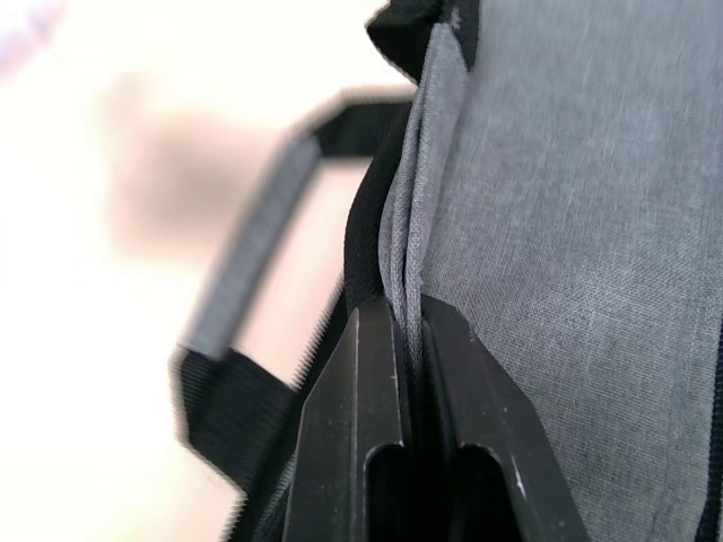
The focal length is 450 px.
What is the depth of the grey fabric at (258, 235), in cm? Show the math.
True span: about 8.7 cm
Opposite edges: (202, 352), (306, 138)
Span in the image = sqrt((306 - 202)^2 + (352 - 138)^2) = 238 px
Depth = focal length * true span / span in the image = 450 * 8.7 / 238 = 16.4 cm
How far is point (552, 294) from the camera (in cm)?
9.8
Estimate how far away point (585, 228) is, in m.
0.103
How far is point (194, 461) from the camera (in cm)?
13.9
